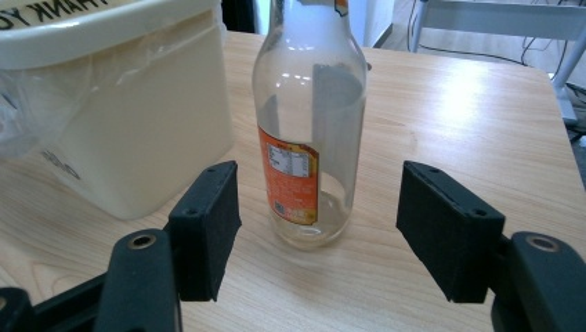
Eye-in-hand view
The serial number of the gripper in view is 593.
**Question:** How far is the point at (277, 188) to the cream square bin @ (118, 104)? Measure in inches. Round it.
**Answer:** Roughly 5 inches.

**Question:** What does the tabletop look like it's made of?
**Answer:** It looks like light-coloured wood or a wood-grain laminate.

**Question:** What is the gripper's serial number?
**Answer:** 593

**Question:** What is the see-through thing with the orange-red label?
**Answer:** A clear, empty-looking bottle

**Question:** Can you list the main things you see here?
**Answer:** I see a clear bottle, a cream bin with a plastic liner, a wooden-looking table and two black gripper fingers.

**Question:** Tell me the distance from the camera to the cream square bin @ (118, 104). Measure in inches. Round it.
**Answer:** Roughly 8 inches.

